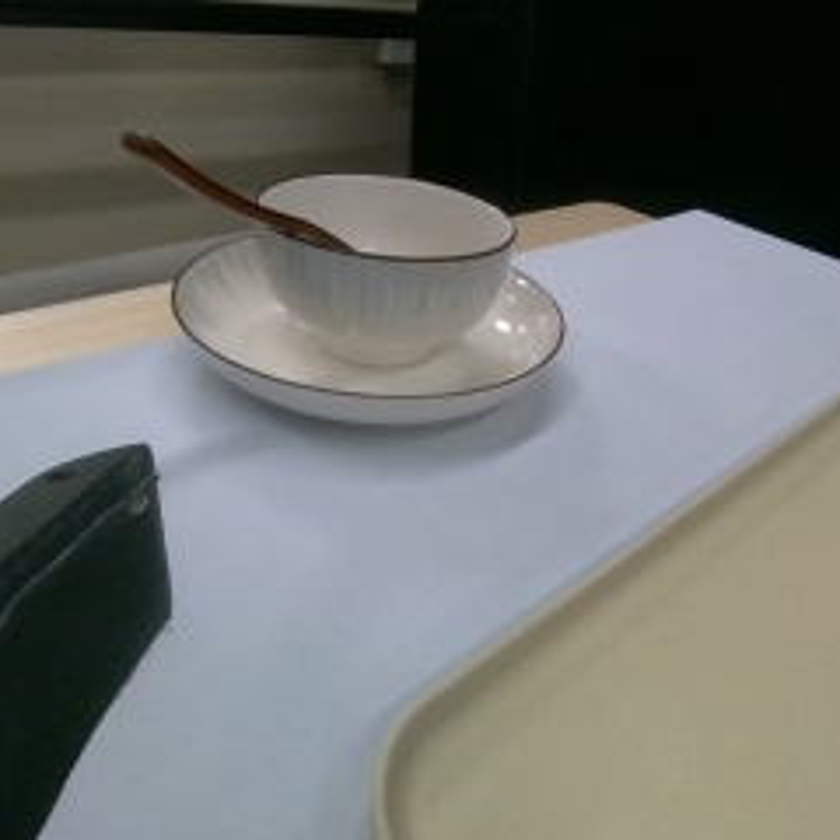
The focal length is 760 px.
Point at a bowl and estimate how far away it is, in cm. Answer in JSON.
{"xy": [383, 302], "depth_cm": 30.0}
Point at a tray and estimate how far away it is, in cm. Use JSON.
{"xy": [722, 698], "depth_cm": 22.2}
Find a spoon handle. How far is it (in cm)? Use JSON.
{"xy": [141, 145], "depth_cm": 22.4}
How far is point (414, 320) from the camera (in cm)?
31.0
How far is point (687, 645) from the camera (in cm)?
23.7
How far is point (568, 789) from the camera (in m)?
0.191
